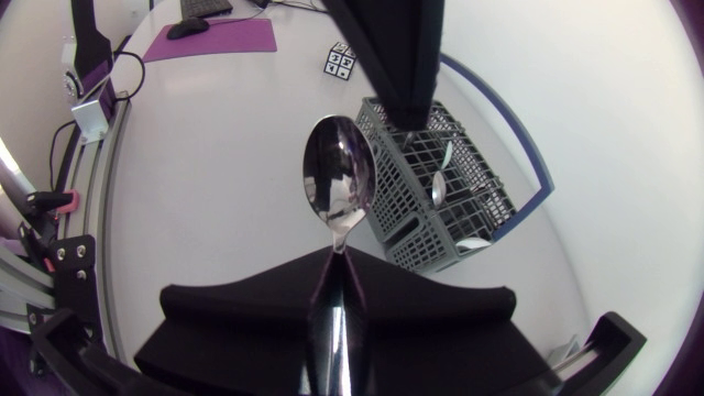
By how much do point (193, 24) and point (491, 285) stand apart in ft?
2.901

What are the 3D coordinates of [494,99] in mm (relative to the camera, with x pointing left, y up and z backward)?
(-150, 84, -203)

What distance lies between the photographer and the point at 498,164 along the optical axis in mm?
542

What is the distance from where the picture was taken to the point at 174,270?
0.229m

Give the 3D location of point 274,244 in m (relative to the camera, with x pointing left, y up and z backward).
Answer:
(0.080, -0.071, -0.286)

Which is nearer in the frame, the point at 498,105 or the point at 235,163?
the point at 498,105

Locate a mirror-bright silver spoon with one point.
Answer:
(338, 188)

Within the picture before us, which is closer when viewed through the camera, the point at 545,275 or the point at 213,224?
the point at 213,224

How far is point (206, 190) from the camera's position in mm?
295

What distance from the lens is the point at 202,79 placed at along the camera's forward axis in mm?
410

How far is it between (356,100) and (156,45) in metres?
0.546

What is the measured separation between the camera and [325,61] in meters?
0.559

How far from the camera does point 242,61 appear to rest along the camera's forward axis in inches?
18.70

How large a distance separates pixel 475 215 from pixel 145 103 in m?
0.547

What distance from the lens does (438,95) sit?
63.4cm

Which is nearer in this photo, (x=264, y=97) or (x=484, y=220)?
(x=484, y=220)

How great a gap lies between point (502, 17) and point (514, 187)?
50.4 cm

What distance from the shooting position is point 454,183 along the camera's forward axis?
0.262 m
